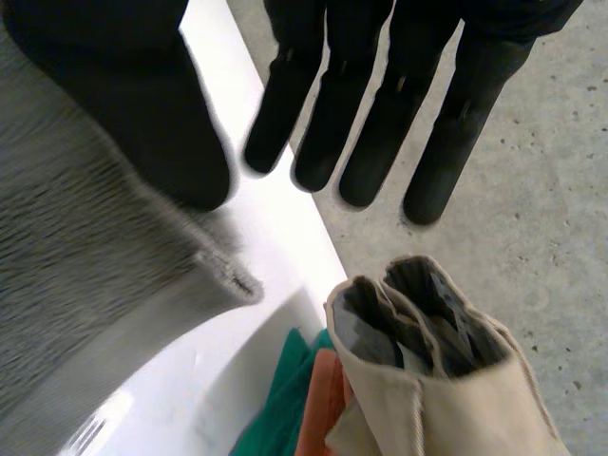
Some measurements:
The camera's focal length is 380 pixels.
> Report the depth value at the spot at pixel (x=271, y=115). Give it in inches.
5.4in
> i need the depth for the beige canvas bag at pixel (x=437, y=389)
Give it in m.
0.110m
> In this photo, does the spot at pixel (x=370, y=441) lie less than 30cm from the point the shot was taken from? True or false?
true
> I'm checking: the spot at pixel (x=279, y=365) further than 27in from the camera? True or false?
false
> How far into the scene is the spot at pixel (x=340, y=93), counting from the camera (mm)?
137mm
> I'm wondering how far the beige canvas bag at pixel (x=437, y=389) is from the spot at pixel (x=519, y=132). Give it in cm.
45.6cm
